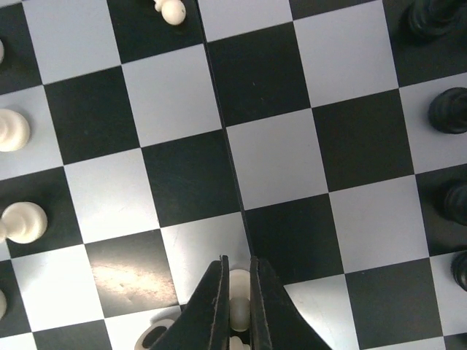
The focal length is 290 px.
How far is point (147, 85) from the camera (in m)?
0.105
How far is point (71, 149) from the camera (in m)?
0.109
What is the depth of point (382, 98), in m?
0.101
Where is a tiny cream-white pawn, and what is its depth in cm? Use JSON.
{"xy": [23, 222], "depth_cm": 10.3}
